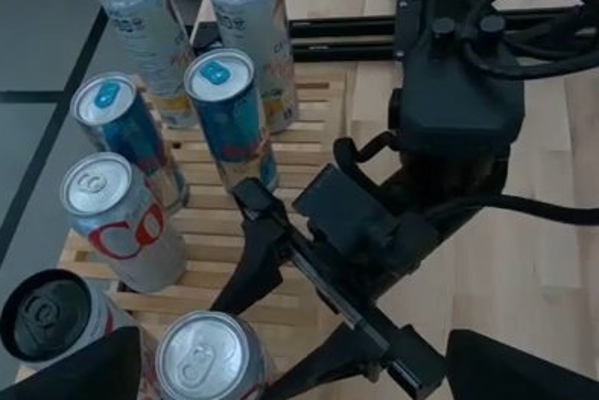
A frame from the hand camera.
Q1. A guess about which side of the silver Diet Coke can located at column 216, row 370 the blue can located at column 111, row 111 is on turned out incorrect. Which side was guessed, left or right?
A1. right

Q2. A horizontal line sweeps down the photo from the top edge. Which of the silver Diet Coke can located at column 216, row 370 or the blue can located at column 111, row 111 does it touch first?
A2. the blue can

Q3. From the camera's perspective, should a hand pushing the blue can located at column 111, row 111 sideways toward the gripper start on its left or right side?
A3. left

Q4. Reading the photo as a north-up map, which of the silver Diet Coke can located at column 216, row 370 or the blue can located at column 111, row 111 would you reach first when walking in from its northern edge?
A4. the blue can

